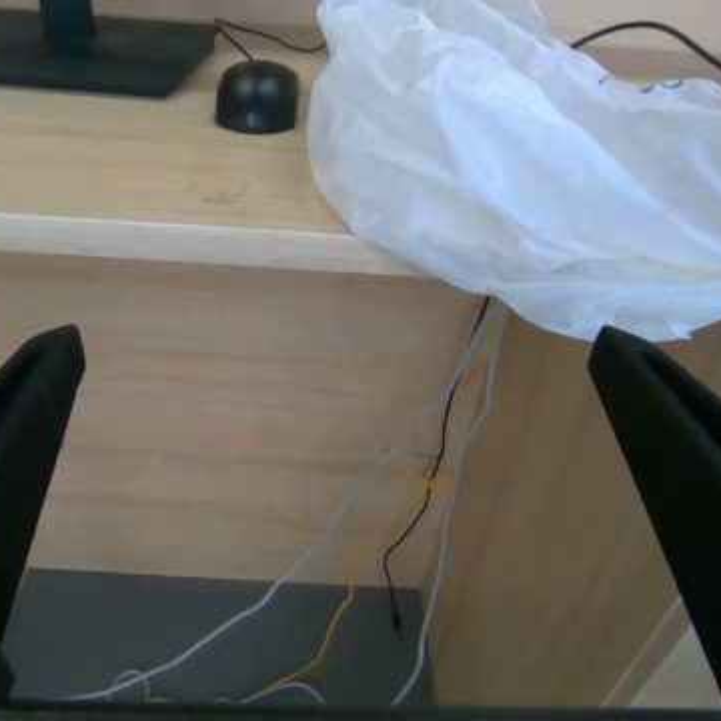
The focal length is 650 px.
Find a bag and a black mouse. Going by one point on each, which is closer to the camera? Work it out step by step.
Bag: pixel (625, 207), depth ≈ 22.2 cm
Black mouse: pixel (257, 107), depth ≈ 39.4 cm
Depths: 22.2 < 39.4
Closer to the camera: bag
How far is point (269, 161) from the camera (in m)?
0.362
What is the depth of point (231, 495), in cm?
103.8
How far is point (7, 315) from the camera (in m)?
0.853
